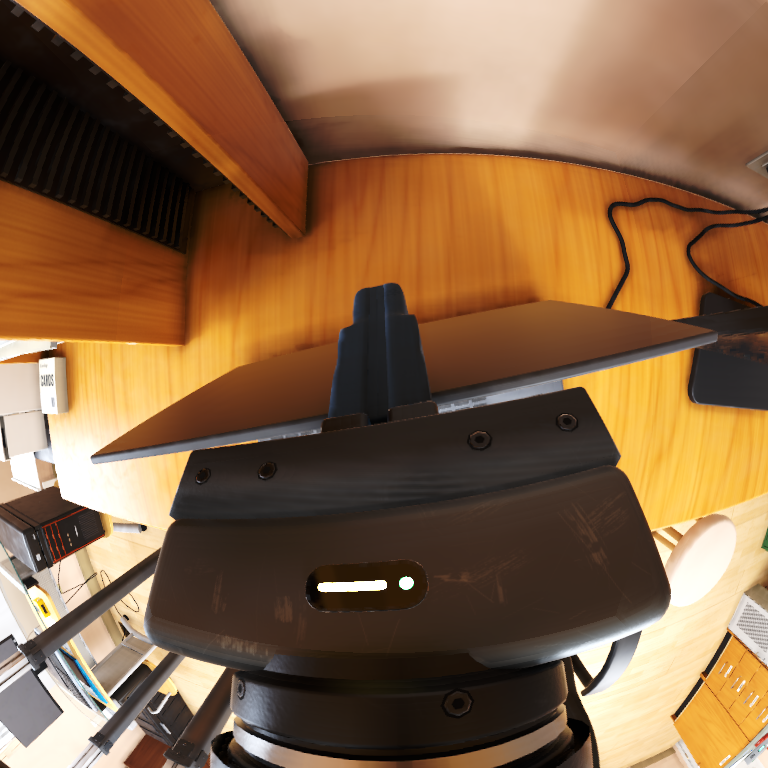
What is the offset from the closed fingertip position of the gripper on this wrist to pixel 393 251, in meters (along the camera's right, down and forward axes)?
(0.011, -0.117, 0.216)

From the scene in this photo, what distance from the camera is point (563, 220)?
343 mm

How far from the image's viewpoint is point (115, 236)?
25.5 centimetres

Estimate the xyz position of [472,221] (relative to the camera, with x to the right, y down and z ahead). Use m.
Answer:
(0.102, -0.187, 0.355)

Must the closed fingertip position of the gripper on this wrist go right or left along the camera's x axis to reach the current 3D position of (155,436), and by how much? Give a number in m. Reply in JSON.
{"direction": "left", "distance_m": 0.126}

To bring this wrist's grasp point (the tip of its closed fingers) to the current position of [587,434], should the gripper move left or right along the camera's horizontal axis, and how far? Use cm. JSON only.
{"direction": "right", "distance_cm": 3.8}

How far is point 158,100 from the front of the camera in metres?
0.114

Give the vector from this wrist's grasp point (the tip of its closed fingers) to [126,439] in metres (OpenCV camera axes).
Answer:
(-0.158, 0.066, 0.017)

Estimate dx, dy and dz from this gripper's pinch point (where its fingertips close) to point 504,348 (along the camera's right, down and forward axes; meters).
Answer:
(0.063, 0.013, 0.020)

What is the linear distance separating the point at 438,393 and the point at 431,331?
0.158 meters

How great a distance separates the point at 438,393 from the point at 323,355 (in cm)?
17.4

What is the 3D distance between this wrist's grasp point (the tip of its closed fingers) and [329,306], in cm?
24.1

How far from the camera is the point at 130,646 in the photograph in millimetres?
1163

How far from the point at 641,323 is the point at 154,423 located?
1.012 feet

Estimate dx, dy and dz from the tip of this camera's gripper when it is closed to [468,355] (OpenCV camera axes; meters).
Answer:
(0.044, 0.017, 0.023)

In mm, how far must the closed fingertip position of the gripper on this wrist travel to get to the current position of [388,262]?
241

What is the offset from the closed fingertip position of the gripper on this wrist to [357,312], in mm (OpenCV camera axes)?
(-10, 5, -23)

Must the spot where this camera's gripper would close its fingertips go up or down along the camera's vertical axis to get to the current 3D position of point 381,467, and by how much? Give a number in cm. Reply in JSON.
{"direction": "down", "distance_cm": 4.7}

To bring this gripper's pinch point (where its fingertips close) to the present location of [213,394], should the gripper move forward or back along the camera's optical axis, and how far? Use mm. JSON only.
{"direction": "forward", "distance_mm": 85}

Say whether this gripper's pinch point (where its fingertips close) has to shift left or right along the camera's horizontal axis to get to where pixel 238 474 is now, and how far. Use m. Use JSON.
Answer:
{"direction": "left", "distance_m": 0.032}
